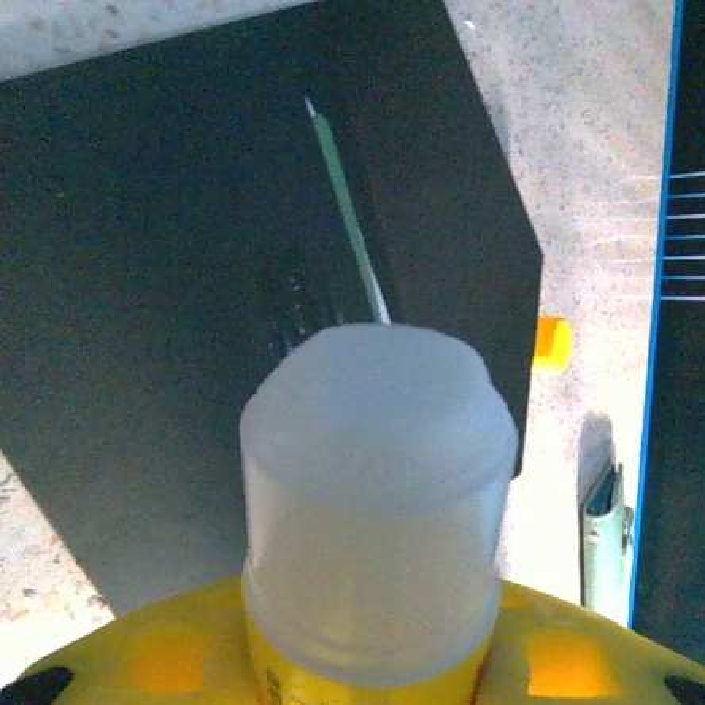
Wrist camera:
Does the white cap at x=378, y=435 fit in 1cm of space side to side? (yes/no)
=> No
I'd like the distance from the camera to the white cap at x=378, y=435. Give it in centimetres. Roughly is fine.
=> 5cm
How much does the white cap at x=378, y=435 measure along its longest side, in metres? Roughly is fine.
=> 0.03m
